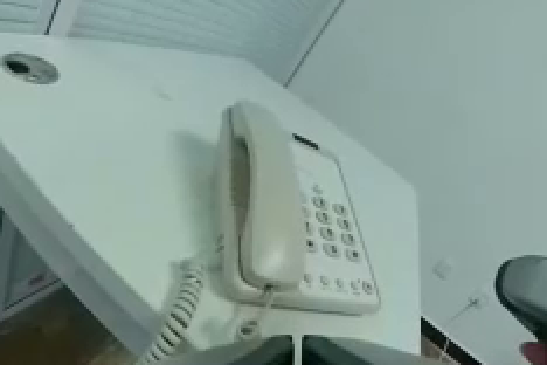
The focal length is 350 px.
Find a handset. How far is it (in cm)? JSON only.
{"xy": [255, 160], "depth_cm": 28.4}
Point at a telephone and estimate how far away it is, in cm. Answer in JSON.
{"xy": [291, 230], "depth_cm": 25.9}
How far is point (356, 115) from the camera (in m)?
1.429
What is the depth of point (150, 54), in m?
0.597
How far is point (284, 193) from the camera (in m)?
0.275
